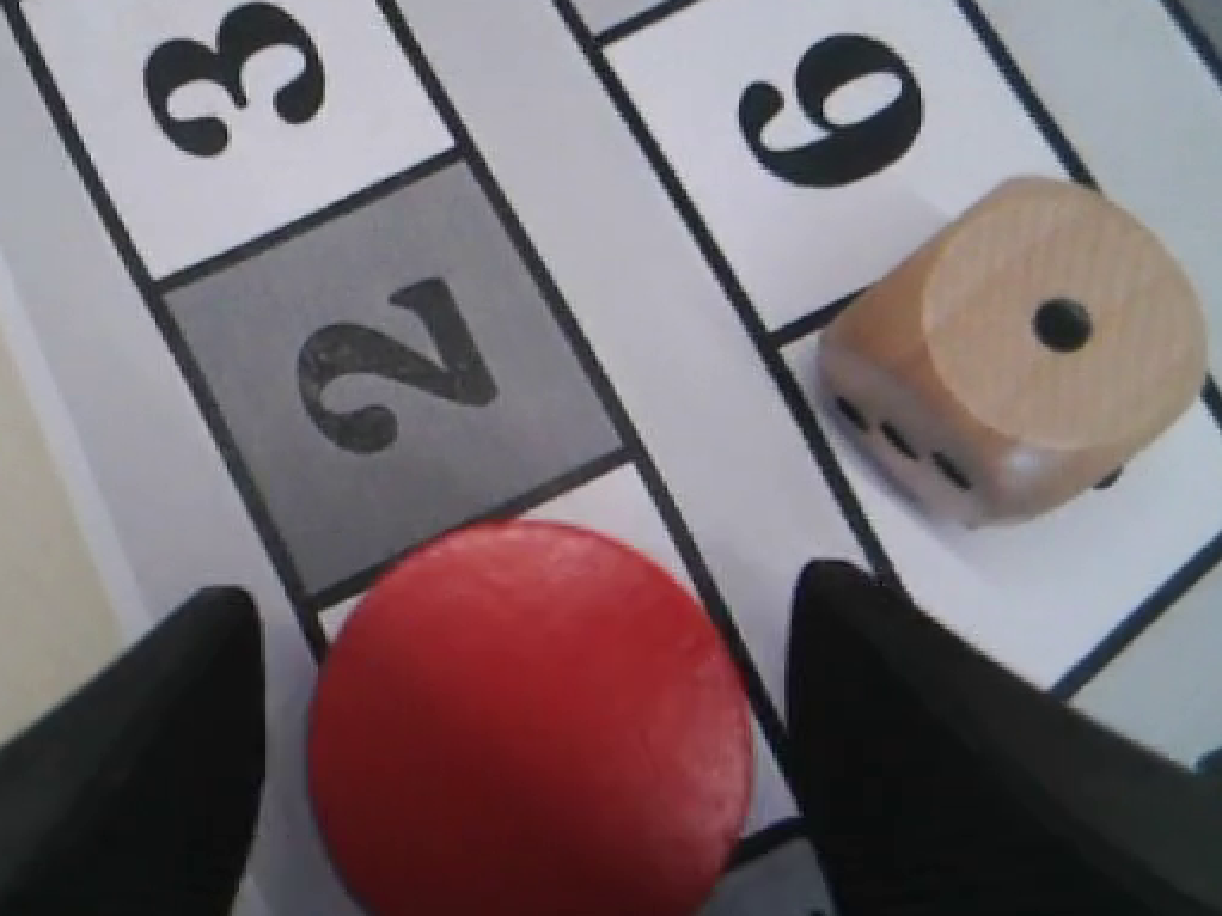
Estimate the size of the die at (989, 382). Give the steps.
Actual size: about 3.8 cm
Endpoints: (881, 467), (1161, 247)
Size in the image = sqrt((1161 - 881)^2 + (467 - 247)^2) = 356 px
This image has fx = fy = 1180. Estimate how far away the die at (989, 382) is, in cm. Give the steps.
Distance = focal length * actual size / size in the image = 1180 * 3.8 / 356 = 12.6 cm
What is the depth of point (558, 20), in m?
0.161
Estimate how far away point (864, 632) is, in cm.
9.9
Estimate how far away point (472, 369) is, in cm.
15.2
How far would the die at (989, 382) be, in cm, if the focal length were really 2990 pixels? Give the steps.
Distance = focal length * actual size / size in the image = 2990 * 3.8 / 356 = 31.9 cm
